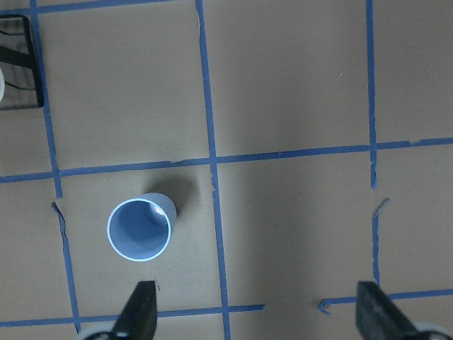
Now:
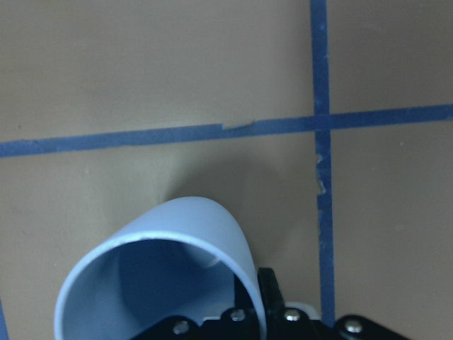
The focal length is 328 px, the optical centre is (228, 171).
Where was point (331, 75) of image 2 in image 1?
[215, 140]
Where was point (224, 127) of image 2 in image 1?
[171, 162]
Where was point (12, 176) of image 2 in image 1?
[77, 183]
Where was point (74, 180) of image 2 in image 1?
[105, 185]
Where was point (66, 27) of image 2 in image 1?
[104, 120]
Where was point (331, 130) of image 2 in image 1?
[217, 163]
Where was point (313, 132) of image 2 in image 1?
[209, 164]
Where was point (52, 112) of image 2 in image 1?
[97, 155]
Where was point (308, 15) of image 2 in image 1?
[205, 117]
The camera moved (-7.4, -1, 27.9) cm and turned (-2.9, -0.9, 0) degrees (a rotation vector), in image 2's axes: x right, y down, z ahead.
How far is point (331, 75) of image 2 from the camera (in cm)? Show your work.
In image 1: (215, 140)
Lens distortion: small
Corrected for the turn = (215, 140) rotated by (2.9, 0.9, 0) degrees = (220, 123)
Shift in x = 220 - 331 = -111 px
Pixels from centre = 220 - 228 = -8 px
Depth = (focal length × move right - pixels from centre × move ahead) / shift = (328 × (-7.4) - (-8) × 27.9) / (-111) = (-2427.2 - (-223.2)) / (-111) = -2204 / (-111) = 19.9 cm
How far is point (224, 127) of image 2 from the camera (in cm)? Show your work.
In image 1: (171, 162)
Lens distortion: small
Corrected for the turn = (171, 162) rotated by (2.9, 0.9, 0) degrees = (176, 145)
Shift in x = 176 - 224 = -48 px
Pixels from centre = 176 - 228 = -52 px
Depth = (focal length × move right - pixels from centre × move ahead) / shift = (328 × (-7.4) - (-52) × 27.9) / (-48) = (-2427.2 - (-1450.8)) / (-48) = -976.4 / (-48) = 20.3 cm
